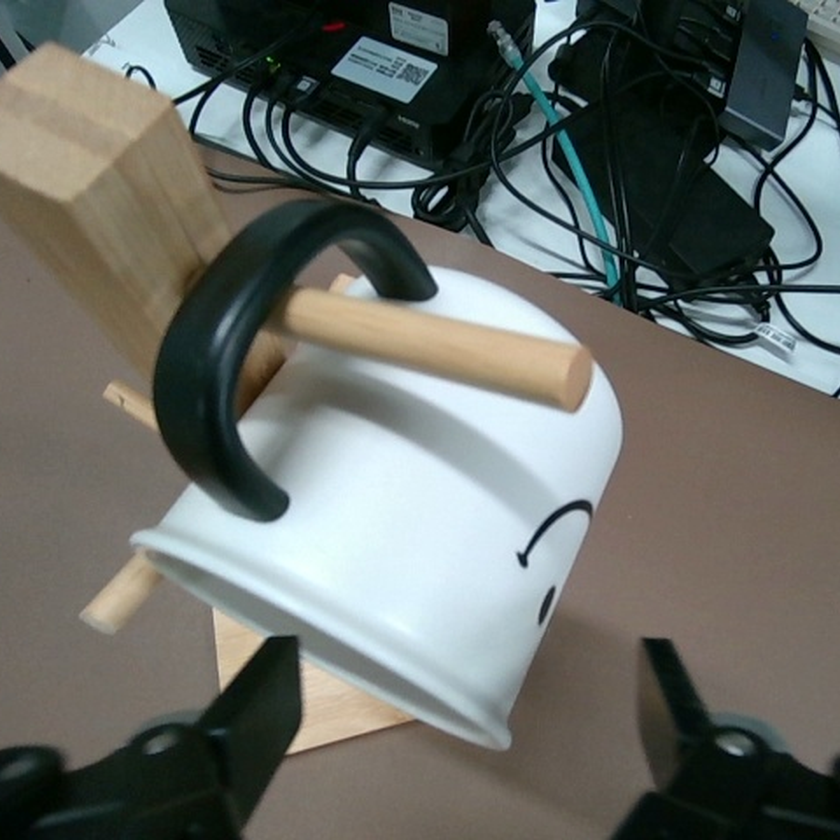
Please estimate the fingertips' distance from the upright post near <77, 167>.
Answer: Roughly 13.1cm.
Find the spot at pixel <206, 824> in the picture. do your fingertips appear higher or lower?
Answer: Higher.
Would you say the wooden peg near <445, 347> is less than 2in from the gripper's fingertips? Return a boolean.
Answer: False
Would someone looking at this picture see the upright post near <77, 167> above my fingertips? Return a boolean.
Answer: True.
